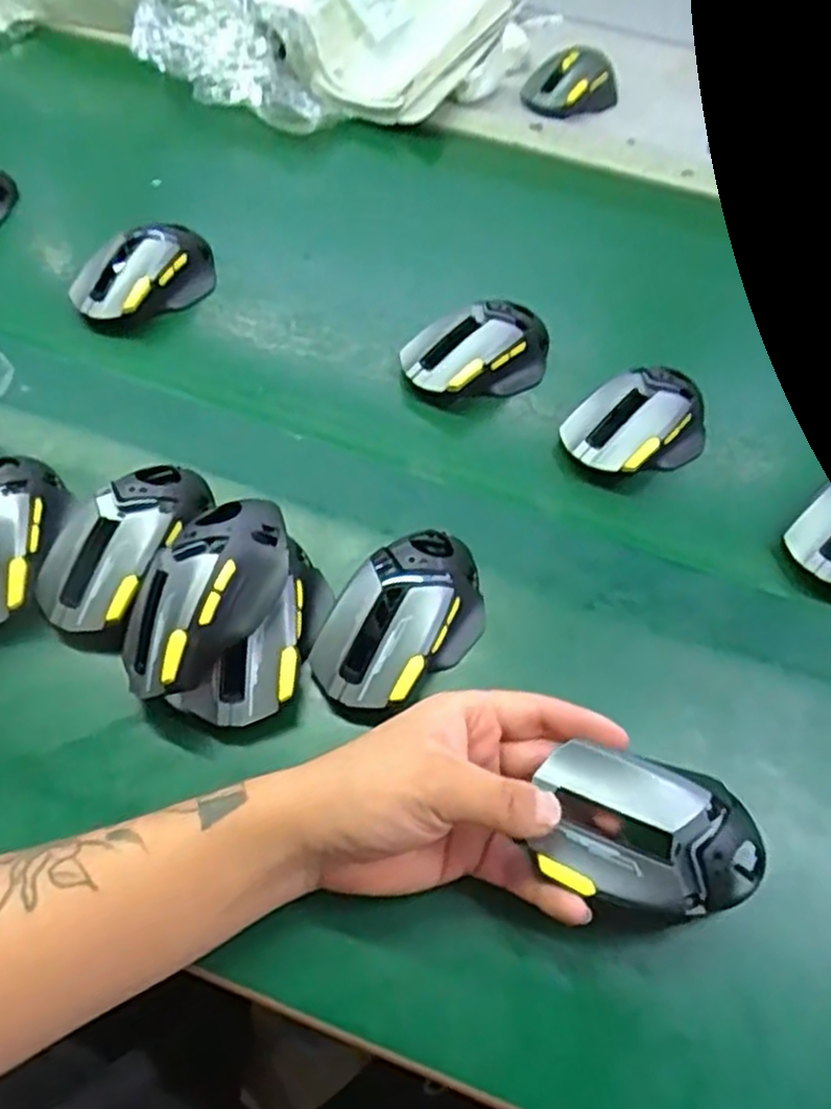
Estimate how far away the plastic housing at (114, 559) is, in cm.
44.8
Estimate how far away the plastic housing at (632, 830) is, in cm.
34.9
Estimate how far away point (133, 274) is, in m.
0.546
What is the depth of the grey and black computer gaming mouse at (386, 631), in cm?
42.7
